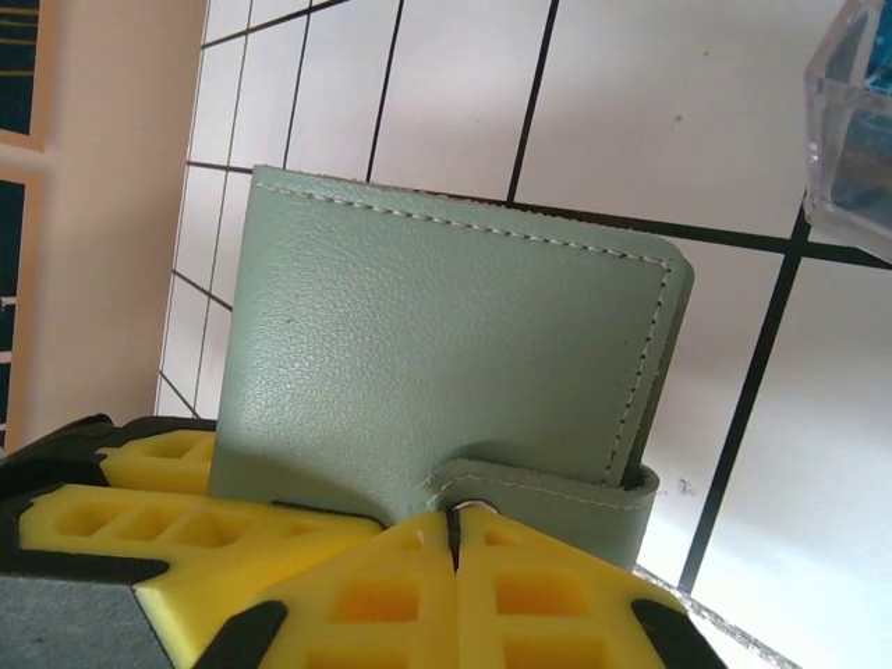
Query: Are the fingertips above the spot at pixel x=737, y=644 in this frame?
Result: yes
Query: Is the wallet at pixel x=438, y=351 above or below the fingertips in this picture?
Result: above
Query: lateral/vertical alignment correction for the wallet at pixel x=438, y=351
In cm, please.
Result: 0 to the left / 3 up
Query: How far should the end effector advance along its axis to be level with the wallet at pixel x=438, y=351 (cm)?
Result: 1
